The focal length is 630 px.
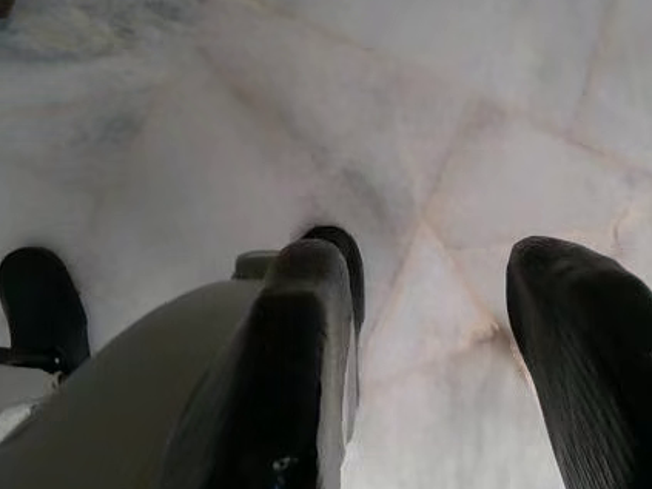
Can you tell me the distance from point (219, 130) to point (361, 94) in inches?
6.11

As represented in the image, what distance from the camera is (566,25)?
644 mm

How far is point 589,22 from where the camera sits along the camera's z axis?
64.2cm

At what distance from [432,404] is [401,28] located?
396 millimetres

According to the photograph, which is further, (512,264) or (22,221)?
(22,221)

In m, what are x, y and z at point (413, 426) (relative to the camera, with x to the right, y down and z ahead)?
(0.091, 0.185, 0.640)

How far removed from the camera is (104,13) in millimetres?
678

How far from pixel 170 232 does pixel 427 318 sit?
28.4cm

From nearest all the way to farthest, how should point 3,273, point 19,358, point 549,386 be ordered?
point 549,386
point 19,358
point 3,273

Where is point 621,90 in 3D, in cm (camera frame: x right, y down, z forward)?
(31.7, -16.5, 63.8)

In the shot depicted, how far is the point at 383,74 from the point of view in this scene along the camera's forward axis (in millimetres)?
654

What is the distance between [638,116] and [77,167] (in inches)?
23.65

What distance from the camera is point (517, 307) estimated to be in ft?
0.323

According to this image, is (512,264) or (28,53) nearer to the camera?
(512,264)

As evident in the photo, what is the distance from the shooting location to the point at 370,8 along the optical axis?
2.154 ft

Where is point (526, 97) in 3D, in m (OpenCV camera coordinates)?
(0.214, -0.156, 0.644)

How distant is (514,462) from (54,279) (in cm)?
50.5

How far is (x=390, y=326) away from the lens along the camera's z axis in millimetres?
643

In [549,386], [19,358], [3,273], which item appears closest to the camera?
[549,386]

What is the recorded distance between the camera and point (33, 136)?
2.236 ft

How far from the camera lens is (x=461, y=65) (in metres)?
0.649

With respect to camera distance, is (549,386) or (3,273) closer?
(549,386)

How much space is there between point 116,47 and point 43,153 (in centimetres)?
13.8
